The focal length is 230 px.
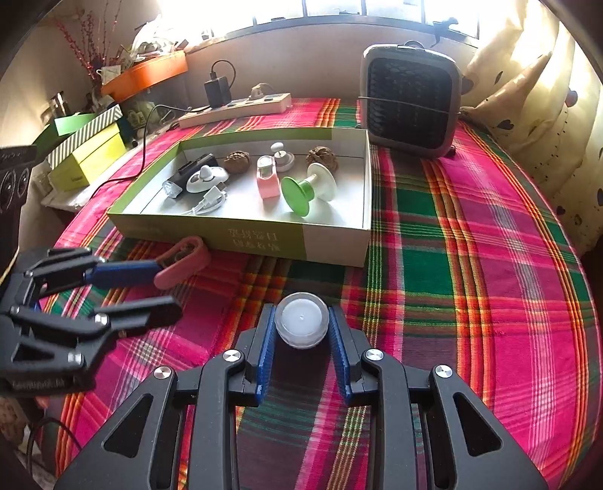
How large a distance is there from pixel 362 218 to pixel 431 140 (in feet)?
0.469

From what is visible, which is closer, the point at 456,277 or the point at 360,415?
the point at 360,415

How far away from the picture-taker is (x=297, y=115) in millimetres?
360

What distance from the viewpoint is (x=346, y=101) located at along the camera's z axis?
0.417 metres

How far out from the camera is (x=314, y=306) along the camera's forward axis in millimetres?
114

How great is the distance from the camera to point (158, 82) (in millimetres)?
399

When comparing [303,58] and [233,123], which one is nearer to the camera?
[233,123]

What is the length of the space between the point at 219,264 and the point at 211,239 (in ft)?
0.062

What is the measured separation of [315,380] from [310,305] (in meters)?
0.041

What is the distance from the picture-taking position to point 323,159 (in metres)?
0.196

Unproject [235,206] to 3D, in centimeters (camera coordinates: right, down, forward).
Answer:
(-5.8, -4.1, 20.1)

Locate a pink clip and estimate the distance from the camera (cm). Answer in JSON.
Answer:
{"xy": [184, 260], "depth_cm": 14.3}

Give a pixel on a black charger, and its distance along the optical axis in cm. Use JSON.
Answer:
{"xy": [217, 92], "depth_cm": 38.1}

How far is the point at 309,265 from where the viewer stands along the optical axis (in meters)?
0.154

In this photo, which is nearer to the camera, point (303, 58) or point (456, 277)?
point (456, 277)

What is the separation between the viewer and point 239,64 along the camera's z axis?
18.08 inches

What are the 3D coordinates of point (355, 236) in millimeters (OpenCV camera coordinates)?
(31, -9, 126)

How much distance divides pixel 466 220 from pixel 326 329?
0.531ft

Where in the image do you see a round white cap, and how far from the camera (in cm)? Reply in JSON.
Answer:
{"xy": [301, 320], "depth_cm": 11.1}

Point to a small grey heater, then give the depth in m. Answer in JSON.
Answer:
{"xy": [410, 101], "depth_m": 0.189}

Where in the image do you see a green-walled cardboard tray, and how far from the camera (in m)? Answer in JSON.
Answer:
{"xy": [331, 245], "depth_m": 0.136}

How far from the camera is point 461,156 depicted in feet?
0.794
